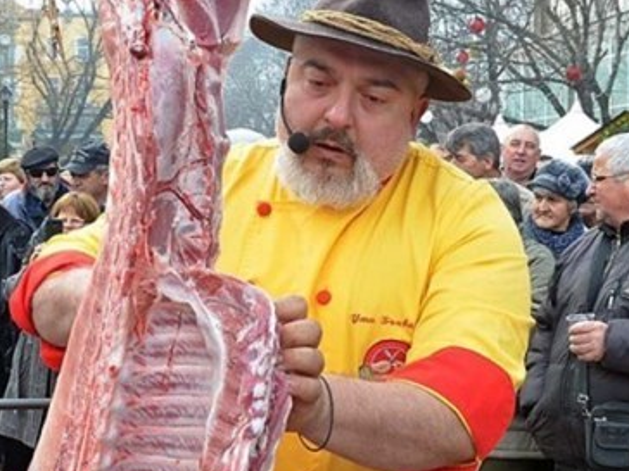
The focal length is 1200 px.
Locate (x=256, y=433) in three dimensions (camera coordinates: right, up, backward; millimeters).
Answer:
(-64, -219, -1329)

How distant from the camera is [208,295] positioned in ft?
4.51

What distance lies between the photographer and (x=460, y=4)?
2561cm

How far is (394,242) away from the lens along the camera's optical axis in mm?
2115

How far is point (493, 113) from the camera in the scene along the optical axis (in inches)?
1135

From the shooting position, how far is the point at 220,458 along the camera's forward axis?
1318mm

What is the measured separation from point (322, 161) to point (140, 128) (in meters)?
0.76

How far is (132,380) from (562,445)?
3284 millimetres

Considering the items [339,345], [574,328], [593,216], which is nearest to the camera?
[339,345]

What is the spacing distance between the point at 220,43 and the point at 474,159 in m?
5.22

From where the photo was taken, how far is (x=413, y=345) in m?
1.96

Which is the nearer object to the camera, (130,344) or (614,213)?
(130,344)

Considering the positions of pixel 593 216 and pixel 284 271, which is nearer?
pixel 284 271

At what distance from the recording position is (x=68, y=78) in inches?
1217

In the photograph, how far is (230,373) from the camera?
1.35 meters

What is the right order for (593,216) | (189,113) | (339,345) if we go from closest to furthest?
1. (189,113)
2. (339,345)
3. (593,216)

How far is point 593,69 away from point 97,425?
24.2 metres

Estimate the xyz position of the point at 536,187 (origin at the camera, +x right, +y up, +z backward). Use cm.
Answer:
(112, 24, -603)

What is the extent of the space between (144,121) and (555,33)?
26604 millimetres

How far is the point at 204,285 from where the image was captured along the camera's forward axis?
54.2 inches

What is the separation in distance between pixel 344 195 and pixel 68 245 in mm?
476

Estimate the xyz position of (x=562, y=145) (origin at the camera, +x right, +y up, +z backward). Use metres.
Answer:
(3.06, 1.11, -14.80)
